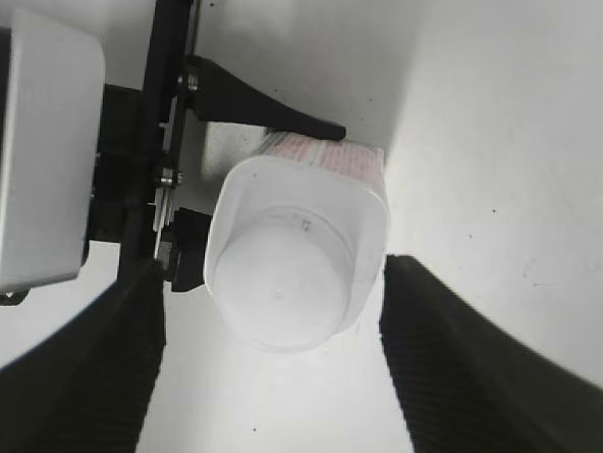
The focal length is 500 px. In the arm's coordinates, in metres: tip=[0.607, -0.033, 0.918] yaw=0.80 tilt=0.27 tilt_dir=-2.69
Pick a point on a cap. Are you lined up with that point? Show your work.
Cap: pixel (279, 285)
Spot straight below the gripper: (286, 269)
Error right in the picture ~ -0.001 m
Error up in the picture ~ -0.006 m
Picture right, in the arm's axes = (cos(yaw), sin(yaw)) = (cos(0.80), sin(0.80)) = (0.697, 0.717)
Picture up, in the arm's axes = (-sin(yaw), cos(yaw)) = (-0.717, 0.697)
Move = error right * picture right + error up * picture up = -0.001 * (0.697, 0.717) + (-0.006) * (-0.717, 0.697) = (0.004, -0.005) m
Target = tip + move = (0.607, -0.033) + (0.004, -0.005) = (0.611, -0.038) m
Length of the move = sqrt(0.004**2 + (-0.005)**2) = 0.006 m
Lined up (within 0.02 m)? 0.006 < 0.02, so yes
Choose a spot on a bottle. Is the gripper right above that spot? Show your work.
Bottle: pixel (359, 182)
Spot straight below the gripper: (286, 269)
Error right in the picture ~ 0.016 m
Error up in the picture ~ 0.014 m
Picture right, in the arm's axes = (cos(yaw), sin(yaw)) = (cos(0.80), sin(0.80)) = (0.697, 0.717)
Picture up, in the arm's axes = (-sin(yaw), cos(yaw)) = (-0.717, 0.697)
Move = error right * picture right + error up * picture up = 0.016 * (0.697, 0.717) + 0.014 * (-0.717, 0.697) = (0.001, 0.021) m
Target = tip + move = (0.607, -0.033) + (0.001, 0.021) = (0.608, -0.012) m
Length of the move = sqrt(0.001**2 + 0.021**2) = 0.021 m
Lined up (within 0.02 m)? 0.021 >= 0.02, so no
